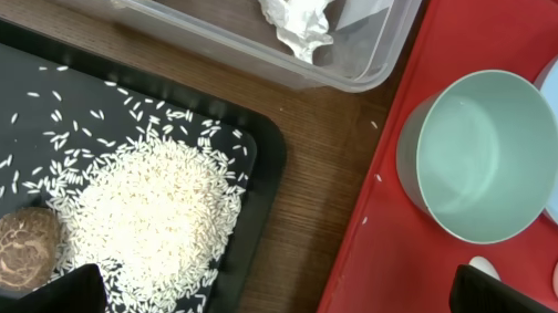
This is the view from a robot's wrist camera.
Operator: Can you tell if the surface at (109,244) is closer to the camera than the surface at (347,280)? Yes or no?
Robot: yes
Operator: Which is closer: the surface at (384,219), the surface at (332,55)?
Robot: Should be the surface at (332,55).
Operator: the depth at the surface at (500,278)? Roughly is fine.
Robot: Its depth is about 31 cm.
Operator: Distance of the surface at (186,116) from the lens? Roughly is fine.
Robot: Close to 24 cm.
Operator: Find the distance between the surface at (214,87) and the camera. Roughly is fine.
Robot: Maybe 24 cm.
